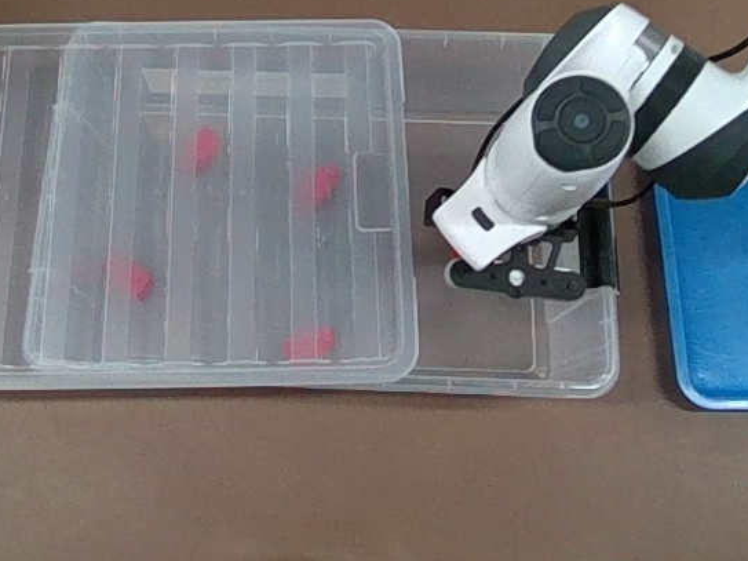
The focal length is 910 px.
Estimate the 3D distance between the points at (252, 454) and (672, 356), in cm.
49.2
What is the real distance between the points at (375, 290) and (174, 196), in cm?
22.6
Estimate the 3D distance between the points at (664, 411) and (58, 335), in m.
0.674
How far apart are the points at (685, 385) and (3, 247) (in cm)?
75.6
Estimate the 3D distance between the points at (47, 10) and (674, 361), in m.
0.905
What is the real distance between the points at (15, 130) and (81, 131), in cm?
6.9
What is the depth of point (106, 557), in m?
0.990
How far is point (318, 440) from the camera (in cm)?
102.4
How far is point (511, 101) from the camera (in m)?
1.172
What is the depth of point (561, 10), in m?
1.216
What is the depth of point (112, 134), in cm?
96.0
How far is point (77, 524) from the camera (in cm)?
100.0
